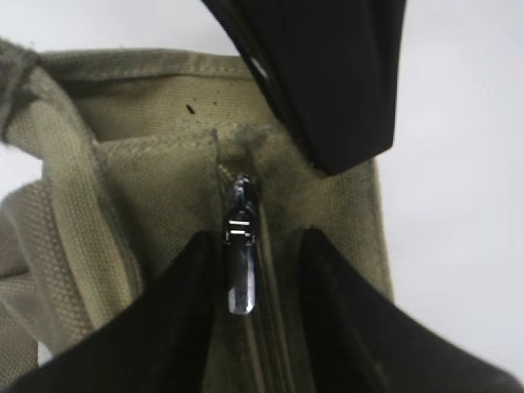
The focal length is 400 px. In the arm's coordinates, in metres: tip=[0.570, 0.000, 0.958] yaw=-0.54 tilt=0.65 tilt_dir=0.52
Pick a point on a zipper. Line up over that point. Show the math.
Zipper: pixel (242, 274)
Where the gripper would land: (259, 266)
Gap right in the image ≈ -0.008 m
Gap up in the image ≈ -0.001 m
Image right, in the arm's axes = (cos(yaw), sin(yaw)) = (cos(-0.54), sin(-0.54)) = (0.858, -0.514)
Image up, in the arm's axes = (-sin(yaw), cos(yaw)) = (0.514, 0.858)
Move = gap right × image right + gap up × image up = -0.008 × (0.858, -0.514) + (-0.001) × (0.514, 0.858) = (-0.007, 0.003) m
New position = tip + move = (0.570, 0.000) + (-0.007, 0.003) = (0.563, 0.003) m
Distance to move = √((-0.007)² + 0.003²) = 0.008 m
Lined up already (within 0.02 m)? 0.008 < 0.02, so yes
